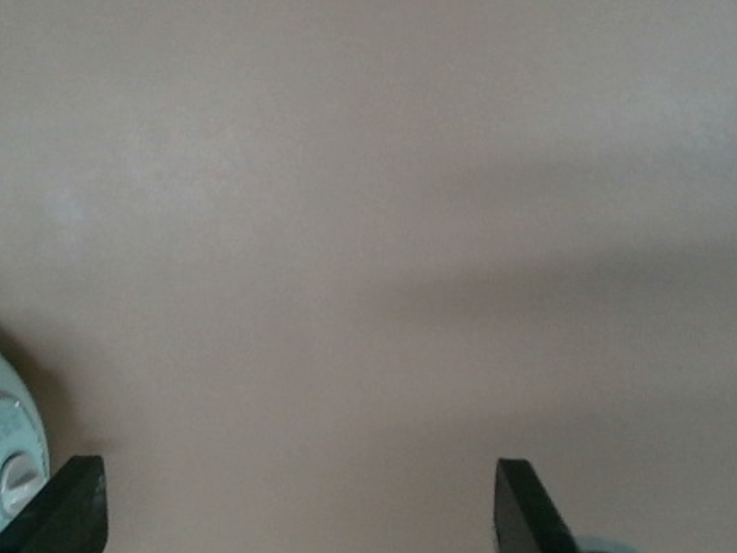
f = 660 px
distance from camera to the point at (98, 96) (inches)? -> The distance between the camera and the point at (98, 96) comes out to 19.2 inches.
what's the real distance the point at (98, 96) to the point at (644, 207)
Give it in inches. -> The segment joining the point at (98, 96) and the point at (644, 207) has a length of 16.8 inches.
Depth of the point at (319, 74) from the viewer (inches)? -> From where the picture was taken, the point at (319, 74) is about 19.3 inches away.
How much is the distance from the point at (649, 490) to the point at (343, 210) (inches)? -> Between the point at (649, 490) and the point at (343, 210), the distance is 13.0 inches.
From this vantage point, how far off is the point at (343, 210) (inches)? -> The distance between the camera and the point at (343, 210) comes out to 19.9 inches.
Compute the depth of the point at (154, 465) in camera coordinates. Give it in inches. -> The range from the camera to the point at (154, 465) is 20.9 inches.
